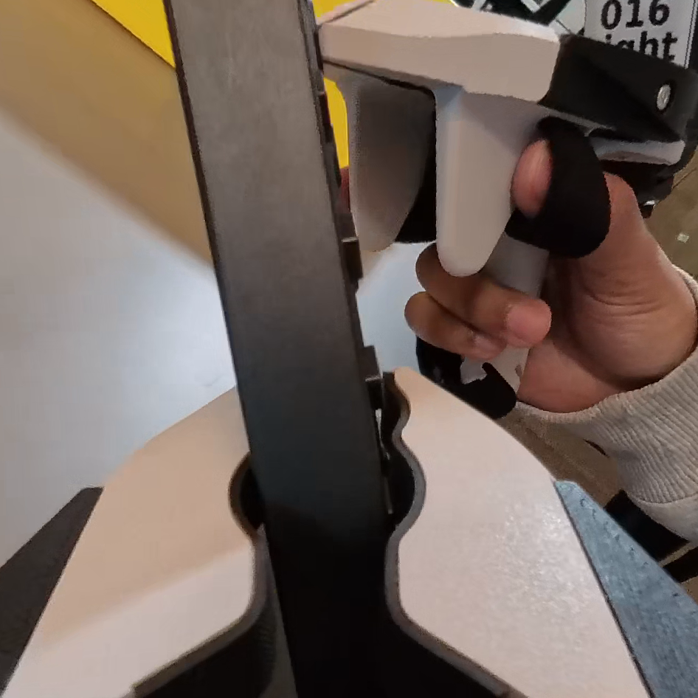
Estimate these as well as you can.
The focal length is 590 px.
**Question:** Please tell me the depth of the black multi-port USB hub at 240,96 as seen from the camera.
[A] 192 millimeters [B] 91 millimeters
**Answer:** [B]

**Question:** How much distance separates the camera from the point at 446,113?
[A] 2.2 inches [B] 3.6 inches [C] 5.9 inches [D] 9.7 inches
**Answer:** [C]

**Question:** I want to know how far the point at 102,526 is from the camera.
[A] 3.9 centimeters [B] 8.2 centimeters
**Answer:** [B]

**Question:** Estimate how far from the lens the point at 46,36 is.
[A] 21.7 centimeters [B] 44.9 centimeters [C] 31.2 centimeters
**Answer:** [C]

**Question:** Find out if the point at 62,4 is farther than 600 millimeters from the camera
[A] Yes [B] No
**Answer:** [B]

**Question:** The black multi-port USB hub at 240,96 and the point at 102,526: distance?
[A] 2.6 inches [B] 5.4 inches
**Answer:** [A]

